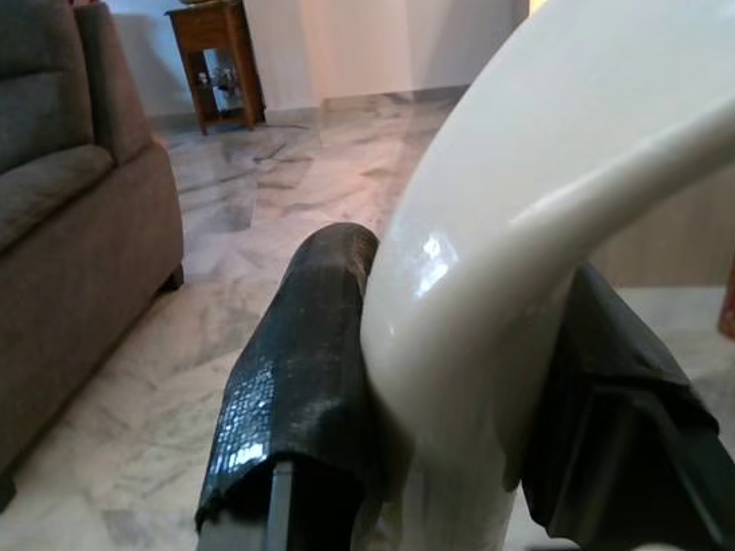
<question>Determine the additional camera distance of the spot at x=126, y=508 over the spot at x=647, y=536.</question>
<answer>Approx. 965 mm</answer>
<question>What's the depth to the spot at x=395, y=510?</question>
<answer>Approx. 69 mm</answer>
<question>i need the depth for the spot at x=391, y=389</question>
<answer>Approx. 61 mm</answer>
